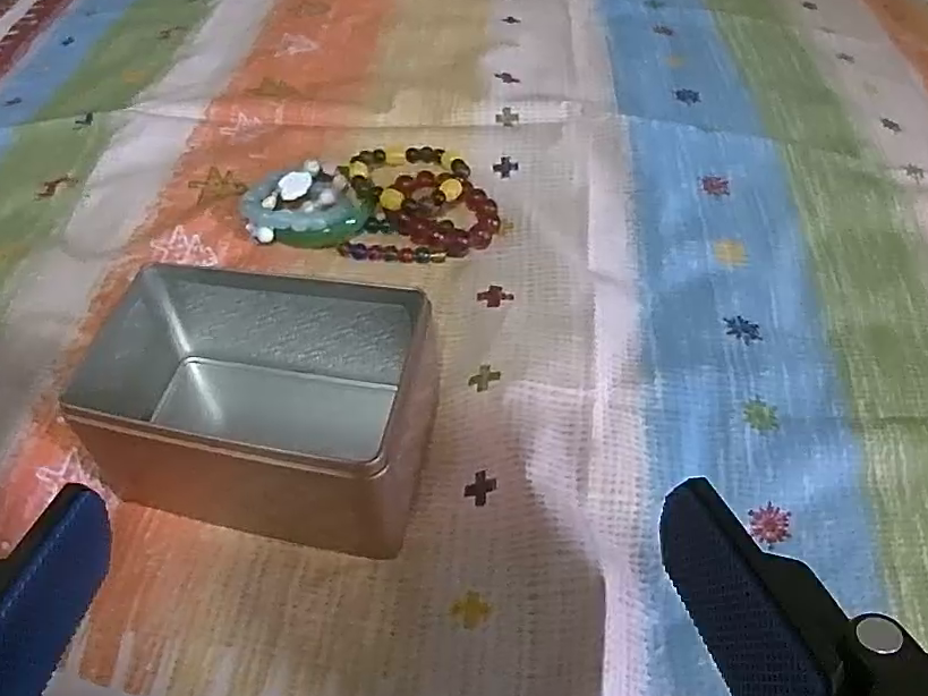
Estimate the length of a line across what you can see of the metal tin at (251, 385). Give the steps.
True size ≈ 11.3 cm
Opposite edges: (223, 524), (274, 275)
Size in the image = √((274 - 223)² + (524 - 275)²) = 254 px
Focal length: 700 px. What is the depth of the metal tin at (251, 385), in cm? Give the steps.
Distance = focal length × true size / size in the image = 700 × 11.3 / 254 = 31.1 cm
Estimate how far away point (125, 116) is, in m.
0.527
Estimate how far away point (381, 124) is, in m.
0.493
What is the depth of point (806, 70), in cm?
52.2
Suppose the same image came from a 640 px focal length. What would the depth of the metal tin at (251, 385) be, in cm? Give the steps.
Distance = focal length × true size / size in the image = 640 × 11.3 / 254 = 28.5 cm
